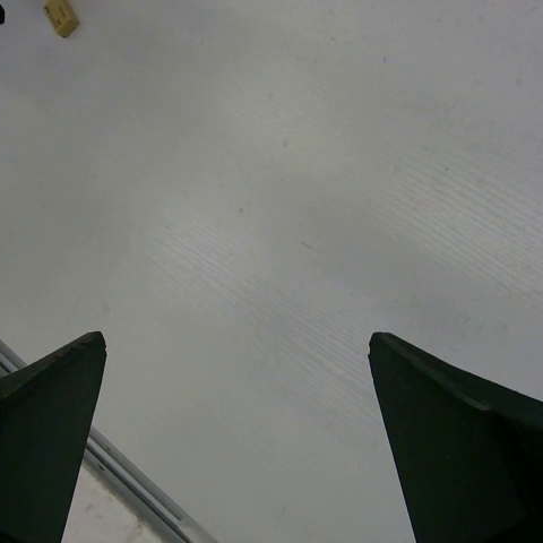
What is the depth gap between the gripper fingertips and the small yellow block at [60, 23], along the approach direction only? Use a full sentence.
The gripper's remaining advance to be level with the small yellow block at [60, 23] is 0.380 m.
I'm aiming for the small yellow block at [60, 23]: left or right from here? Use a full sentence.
To reach the small yellow block at [60, 23], the hand has to go left.
